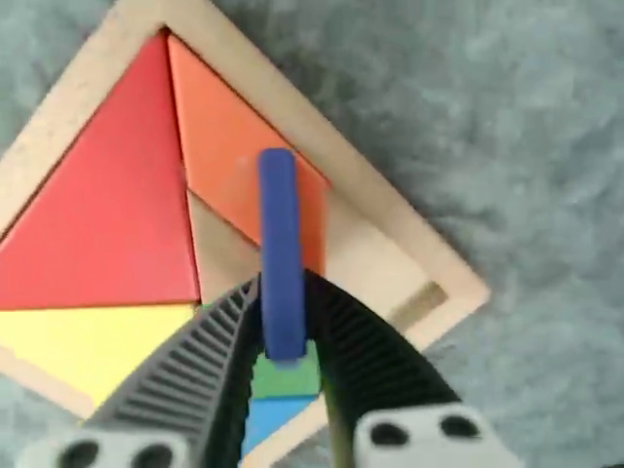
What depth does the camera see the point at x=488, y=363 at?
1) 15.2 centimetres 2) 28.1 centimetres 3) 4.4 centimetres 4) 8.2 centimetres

1) 15.2 centimetres

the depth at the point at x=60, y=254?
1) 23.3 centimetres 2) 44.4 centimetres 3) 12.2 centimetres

3) 12.2 centimetres

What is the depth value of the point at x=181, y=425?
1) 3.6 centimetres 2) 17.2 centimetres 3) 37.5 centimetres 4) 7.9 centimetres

4) 7.9 centimetres

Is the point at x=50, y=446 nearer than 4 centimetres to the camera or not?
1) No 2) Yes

1) No

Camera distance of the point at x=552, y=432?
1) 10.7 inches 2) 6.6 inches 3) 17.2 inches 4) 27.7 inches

2) 6.6 inches

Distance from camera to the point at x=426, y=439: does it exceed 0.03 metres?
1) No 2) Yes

2) Yes

